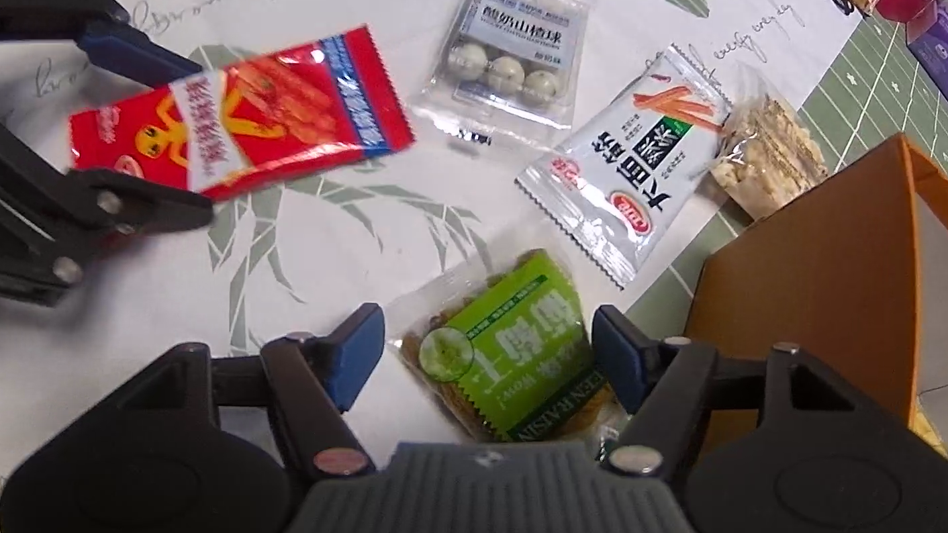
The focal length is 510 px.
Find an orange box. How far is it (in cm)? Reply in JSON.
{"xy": [833, 268], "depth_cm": 12.8}
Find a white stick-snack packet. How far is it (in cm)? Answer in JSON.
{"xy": [632, 153], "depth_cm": 22.2}
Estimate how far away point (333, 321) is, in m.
0.166
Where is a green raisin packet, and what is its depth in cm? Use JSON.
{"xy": [511, 368], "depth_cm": 15.4}
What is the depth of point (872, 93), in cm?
35.7
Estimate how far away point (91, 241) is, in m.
0.112
